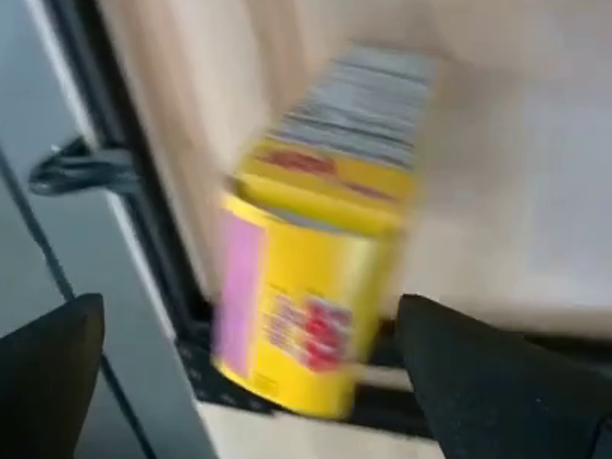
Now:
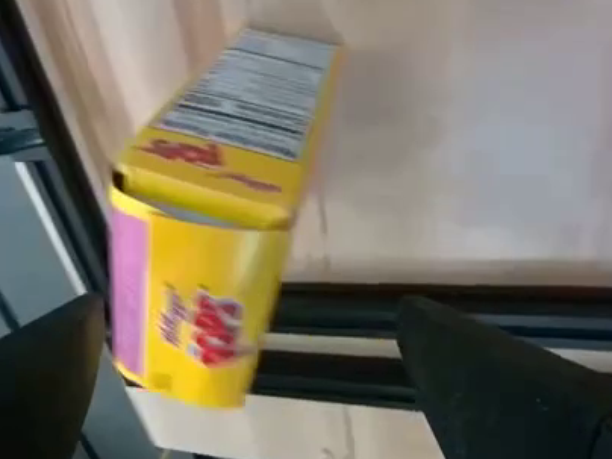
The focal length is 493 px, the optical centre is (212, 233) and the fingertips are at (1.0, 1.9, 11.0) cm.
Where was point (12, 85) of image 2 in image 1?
[111, 121]
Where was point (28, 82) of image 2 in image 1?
[124, 118]
